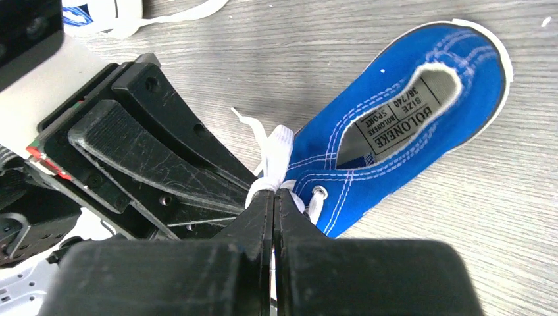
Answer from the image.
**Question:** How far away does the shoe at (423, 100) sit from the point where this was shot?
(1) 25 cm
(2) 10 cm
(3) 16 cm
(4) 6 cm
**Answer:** (3) 16 cm

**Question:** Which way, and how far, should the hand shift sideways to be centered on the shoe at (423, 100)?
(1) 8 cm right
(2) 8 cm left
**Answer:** (1) 8 cm right

